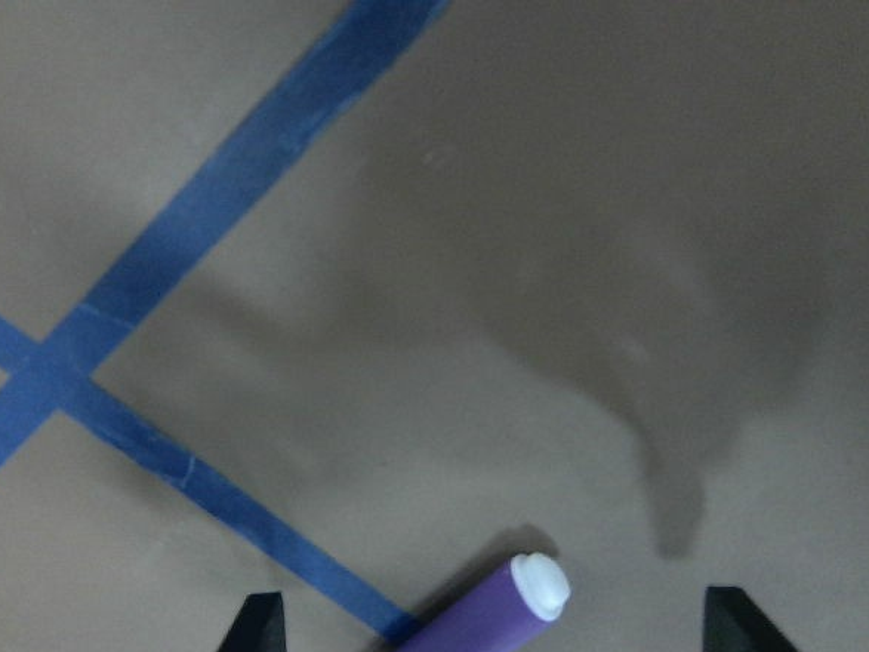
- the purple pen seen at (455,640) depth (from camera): 15.3 centimetres.
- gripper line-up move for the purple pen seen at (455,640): Left: 0.8 centimetres, then down: 0.5 centimetres.
